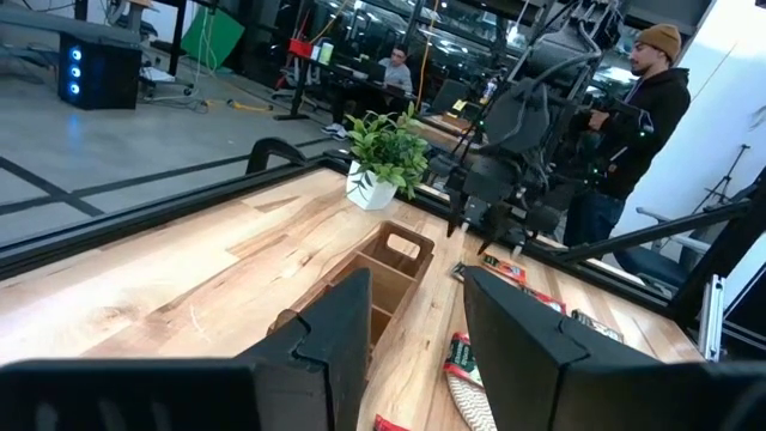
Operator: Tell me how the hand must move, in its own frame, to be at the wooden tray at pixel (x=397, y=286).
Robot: 0.2 cm to the right / 14.6 cm down / 25.8 cm forward.
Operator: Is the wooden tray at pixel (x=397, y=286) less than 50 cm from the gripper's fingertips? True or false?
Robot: True.
